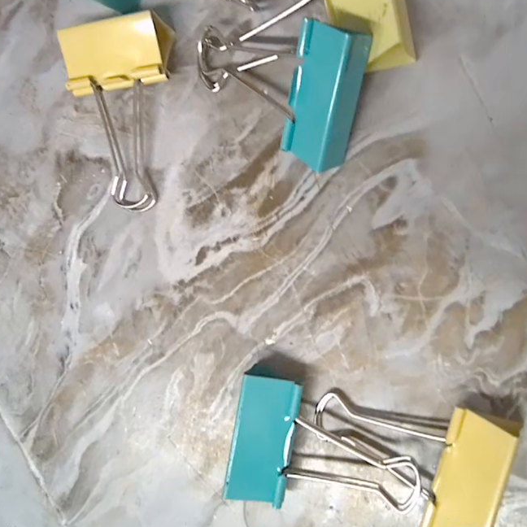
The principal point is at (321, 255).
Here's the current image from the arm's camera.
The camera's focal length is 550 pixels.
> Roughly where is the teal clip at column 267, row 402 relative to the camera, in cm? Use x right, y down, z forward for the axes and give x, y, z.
(-2.1, 5.9, 22.8)
